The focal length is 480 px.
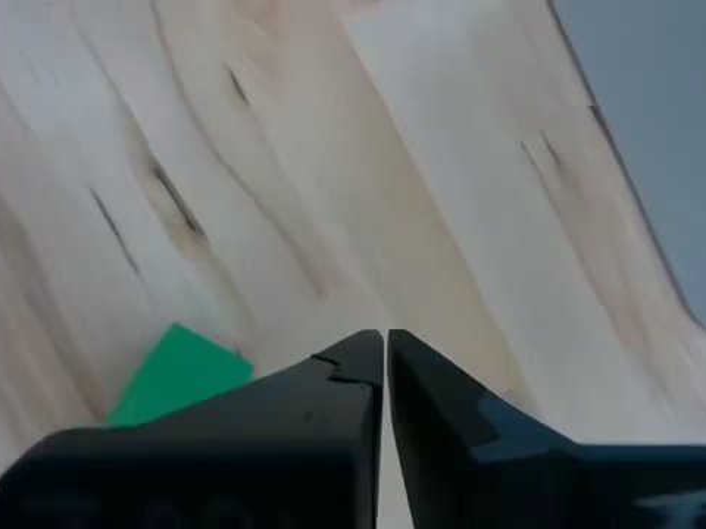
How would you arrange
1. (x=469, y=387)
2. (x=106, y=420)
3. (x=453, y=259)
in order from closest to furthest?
1. (x=469, y=387)
2. (x=106, y=420)
3. (x=453, y=259)

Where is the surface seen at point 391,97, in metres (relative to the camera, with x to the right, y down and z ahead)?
(0.014, -0.061, 0.173)

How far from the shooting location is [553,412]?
0.590 ft

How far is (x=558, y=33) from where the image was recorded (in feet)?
0.637

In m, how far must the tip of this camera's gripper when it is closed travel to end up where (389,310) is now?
0.057

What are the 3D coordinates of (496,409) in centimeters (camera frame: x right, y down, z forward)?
(2.1, 2.1, 6.8)

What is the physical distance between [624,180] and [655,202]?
1.6cm

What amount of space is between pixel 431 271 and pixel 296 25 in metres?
0.099

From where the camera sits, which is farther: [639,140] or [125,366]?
[639,140]

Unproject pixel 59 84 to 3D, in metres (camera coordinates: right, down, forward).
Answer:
(-0.091, -0.056, 0.145)

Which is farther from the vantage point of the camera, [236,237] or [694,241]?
[694,241]

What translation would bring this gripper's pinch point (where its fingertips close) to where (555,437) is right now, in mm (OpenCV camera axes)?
(19, 2, -47)

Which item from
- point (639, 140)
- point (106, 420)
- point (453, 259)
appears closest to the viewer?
point (106, 420)

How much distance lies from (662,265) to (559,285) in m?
0.051

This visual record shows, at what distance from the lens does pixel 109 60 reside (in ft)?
0.491

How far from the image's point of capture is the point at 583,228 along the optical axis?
190 millimetres

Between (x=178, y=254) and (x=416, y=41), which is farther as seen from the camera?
(x=416, y=41)

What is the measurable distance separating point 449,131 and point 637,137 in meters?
0.083

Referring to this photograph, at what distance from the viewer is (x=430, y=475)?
0.074m

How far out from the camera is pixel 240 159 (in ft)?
0.518

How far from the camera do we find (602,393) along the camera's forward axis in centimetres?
18.6

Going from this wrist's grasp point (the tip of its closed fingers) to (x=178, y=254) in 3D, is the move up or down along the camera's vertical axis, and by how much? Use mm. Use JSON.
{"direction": "up", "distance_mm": 23}

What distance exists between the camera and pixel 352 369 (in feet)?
0.271

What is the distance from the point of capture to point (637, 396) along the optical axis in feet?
0.624

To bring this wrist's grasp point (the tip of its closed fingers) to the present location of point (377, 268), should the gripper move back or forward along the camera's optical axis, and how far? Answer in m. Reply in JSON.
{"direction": "forward", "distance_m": 0.057}

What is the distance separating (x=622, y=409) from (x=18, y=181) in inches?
8.96

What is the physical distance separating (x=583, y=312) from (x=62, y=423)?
185 millimetres
